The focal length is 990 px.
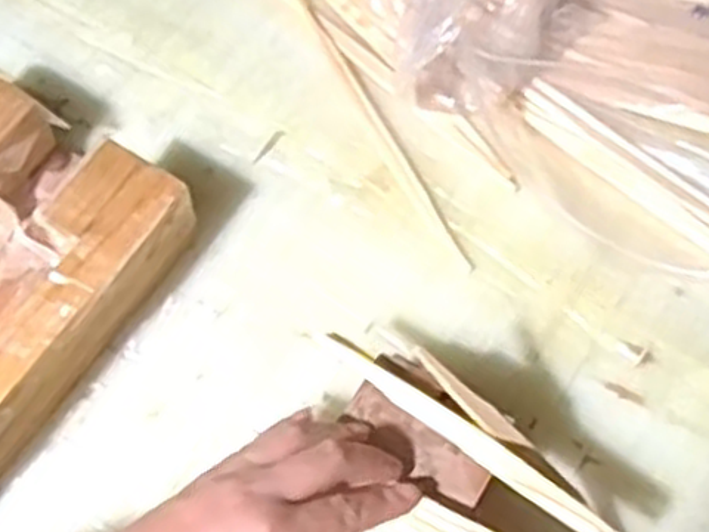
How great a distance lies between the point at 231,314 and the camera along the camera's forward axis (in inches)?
23.59

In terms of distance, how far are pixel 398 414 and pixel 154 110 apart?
281 millimetres

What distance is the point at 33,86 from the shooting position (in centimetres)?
66.6

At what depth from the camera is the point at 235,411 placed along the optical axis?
22.62 inches

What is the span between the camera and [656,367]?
1.940 feet

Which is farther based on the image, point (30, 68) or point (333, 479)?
point (30, 68)

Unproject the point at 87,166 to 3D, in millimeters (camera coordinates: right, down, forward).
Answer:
(-155, -57, 574)

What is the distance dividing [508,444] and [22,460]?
10.66 inches

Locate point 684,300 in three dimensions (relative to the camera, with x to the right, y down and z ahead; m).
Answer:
(0.202, 0.022, 0.609)

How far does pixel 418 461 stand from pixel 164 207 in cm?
20.2

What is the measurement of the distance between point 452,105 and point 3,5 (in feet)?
1.057

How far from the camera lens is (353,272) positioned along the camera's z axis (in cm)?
61.4

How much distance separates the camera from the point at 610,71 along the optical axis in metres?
0.661

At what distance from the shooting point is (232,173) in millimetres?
641

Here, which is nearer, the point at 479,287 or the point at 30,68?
the point at 479,287

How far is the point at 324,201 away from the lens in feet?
2.082

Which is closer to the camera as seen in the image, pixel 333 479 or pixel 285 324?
pixel 333 479

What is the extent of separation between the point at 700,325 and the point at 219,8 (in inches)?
15.11

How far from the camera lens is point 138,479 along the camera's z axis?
0.557m

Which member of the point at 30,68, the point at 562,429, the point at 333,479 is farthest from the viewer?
the point at 30,68

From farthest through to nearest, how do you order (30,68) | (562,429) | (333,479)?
(30,68)
(562,429)
(333,479)

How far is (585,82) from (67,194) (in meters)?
0.340

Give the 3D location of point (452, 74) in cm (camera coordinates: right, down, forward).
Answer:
(6.4, -12.5, 65.6)
